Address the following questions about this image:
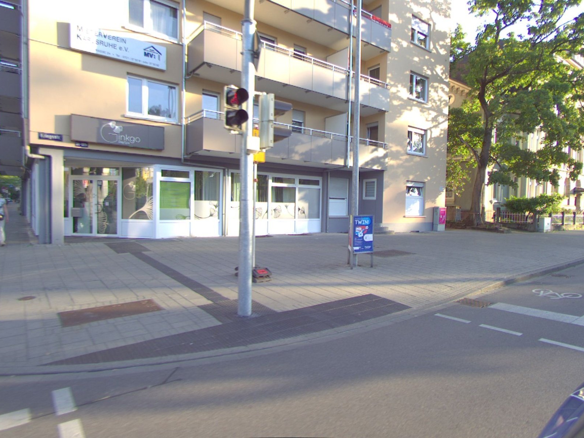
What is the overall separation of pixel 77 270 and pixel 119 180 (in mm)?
6140

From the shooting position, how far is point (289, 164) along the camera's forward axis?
15914 mm

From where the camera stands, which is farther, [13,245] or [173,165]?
[173,165]

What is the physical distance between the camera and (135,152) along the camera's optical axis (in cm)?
1205

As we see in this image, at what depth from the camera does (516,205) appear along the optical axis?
2517 centimetres

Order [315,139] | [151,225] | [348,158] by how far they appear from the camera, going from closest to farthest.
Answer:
[151,225] → [315,139] → [348,158]

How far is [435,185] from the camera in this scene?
2029cm

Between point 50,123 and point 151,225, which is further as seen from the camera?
point 151,225

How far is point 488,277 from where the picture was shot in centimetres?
779

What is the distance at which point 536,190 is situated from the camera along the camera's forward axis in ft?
96.7

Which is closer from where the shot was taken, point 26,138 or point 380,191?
point 26,138

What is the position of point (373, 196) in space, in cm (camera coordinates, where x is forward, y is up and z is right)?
(1822, 109, 412)

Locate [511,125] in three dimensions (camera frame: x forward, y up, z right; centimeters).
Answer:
(2184, 543, 1324)

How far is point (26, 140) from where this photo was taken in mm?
10399

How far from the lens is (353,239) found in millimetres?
8654

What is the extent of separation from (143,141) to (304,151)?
5925 millimetres

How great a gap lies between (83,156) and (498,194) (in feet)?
93.9

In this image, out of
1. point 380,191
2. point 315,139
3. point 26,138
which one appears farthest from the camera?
point 380,191

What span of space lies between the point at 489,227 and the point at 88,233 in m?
21.1

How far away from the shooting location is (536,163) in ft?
69.8

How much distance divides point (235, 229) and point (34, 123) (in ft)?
24.3

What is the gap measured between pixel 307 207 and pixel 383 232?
375 cm

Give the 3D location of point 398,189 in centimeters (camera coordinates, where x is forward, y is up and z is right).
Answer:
(1835, 143, 541)
